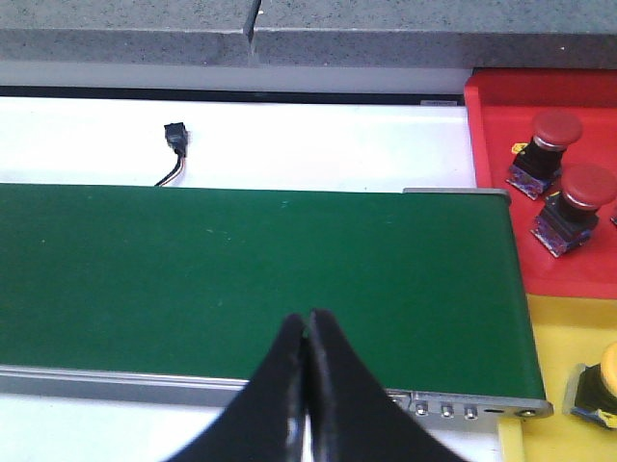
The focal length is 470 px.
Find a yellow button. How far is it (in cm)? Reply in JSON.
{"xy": [609, 356], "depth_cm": 27.7}
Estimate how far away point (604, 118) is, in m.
0.478
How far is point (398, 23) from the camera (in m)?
0.438
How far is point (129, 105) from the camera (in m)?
0.542
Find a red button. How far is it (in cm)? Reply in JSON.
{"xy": [555, 127], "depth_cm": 37.6}
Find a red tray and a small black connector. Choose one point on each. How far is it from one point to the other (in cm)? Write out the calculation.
Red tray: at (504, 98), depth ~ 49.0 cm
Small black connector: at (176, 135), depth ~ 49.1 cm
Difference in the image plane ~ 33.8 cm
Depth difference = 49.1 - 49.0 = 0.1 cm
Distance = sqrt(difference in the image plane**2 + depth difference**2) = sqrt(33.8**2 + 0.1**2) = 33.8 cm
